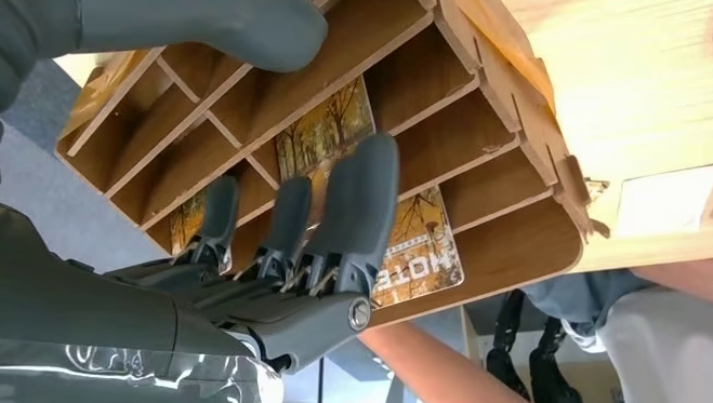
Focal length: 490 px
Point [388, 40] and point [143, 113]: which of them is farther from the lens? point [143, 113]
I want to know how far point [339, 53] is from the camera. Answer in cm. 18.2
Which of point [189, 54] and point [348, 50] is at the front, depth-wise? point [348, 50]
